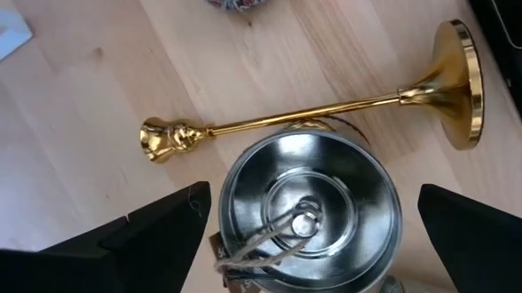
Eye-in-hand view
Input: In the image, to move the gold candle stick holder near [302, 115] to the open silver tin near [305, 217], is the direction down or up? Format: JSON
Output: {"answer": "down"}
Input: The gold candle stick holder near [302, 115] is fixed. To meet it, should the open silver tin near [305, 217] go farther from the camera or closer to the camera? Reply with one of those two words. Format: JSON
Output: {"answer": "farther"}
